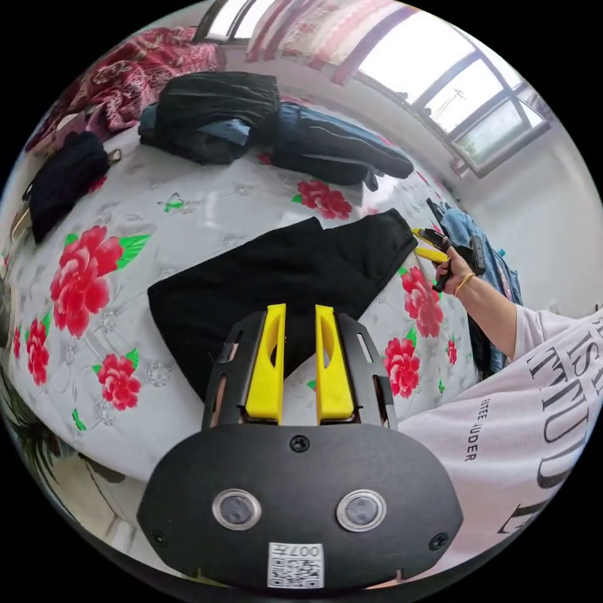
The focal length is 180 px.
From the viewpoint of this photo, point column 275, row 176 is 33.4 cm away.
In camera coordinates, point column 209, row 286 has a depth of 20.2 cm.
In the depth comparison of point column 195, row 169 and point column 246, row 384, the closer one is point column 246, row 384.
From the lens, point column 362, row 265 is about 32.6 cm away.
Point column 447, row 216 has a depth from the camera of 64.0 cm.
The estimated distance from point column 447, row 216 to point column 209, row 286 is 104.1 cm.
